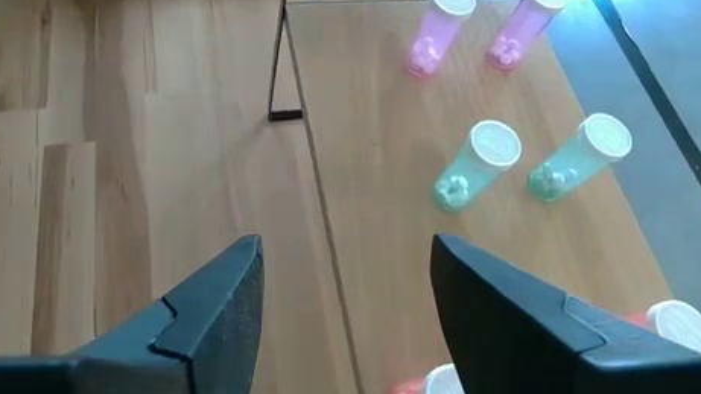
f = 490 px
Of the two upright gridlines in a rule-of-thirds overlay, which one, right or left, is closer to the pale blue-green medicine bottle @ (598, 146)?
Right.
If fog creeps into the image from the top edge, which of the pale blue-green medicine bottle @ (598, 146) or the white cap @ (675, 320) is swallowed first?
The pale blue-green medicine bottle.
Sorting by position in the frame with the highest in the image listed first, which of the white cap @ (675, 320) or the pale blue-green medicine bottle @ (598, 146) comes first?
The pale blue-green medicine bottle.
